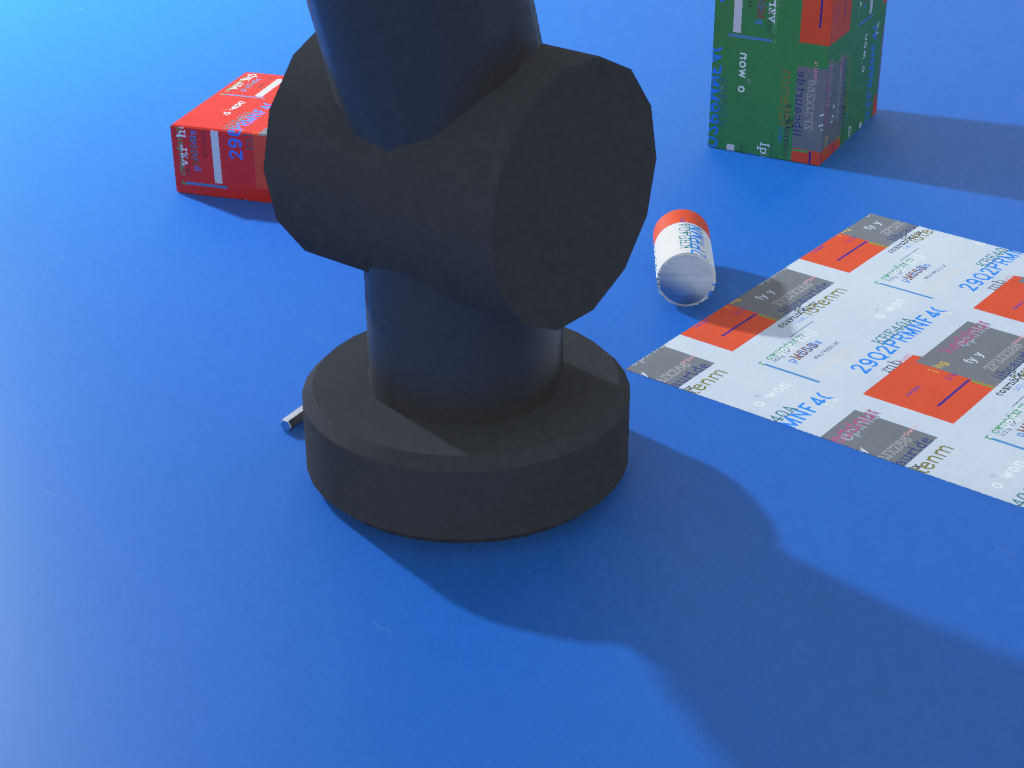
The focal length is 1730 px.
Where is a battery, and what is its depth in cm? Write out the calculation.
Location: (683, 258)
Edge pixels: (655, 261), (712, 253)
Apparent size = √((712 - 655)² + (261 - 253)²) = 58 px
Actual size ≈ 2.5 cm
Depth = focal length · actual size / apparent size = 1730 · 2.5 / 58 = 74.6 cm
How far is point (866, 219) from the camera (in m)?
0.849
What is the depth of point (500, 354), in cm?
59.1
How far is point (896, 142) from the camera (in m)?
0.945
